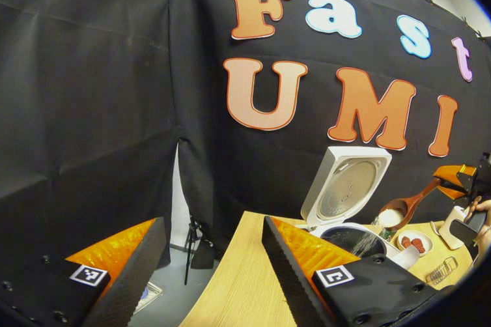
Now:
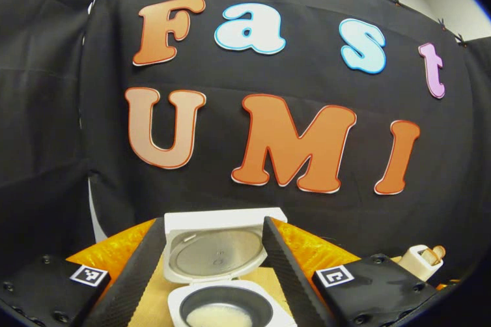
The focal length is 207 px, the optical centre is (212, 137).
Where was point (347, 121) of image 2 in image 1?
[409, 92]
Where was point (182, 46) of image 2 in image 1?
[277, 25]
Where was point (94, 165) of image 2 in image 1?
[184, 133]
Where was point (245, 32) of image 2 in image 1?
[330, 19]
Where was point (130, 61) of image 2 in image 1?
[227, 35]
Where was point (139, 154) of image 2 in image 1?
[237, 118]
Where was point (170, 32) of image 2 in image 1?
[265, 13]
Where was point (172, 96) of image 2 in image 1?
[276, 66]
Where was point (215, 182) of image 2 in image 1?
[309, 141]
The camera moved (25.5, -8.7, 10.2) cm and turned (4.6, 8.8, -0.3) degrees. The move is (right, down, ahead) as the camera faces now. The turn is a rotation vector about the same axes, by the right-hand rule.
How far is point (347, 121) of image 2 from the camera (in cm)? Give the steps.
Same point in image 1: (409, 92)
Lens distortion: too large to triangulate
Estimated depth: about 52.3 cm
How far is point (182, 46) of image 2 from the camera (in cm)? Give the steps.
Same point in image 1: (277, 25)
Lens distortion: too large to triangulate
Estimated depth: about 63.4 cm
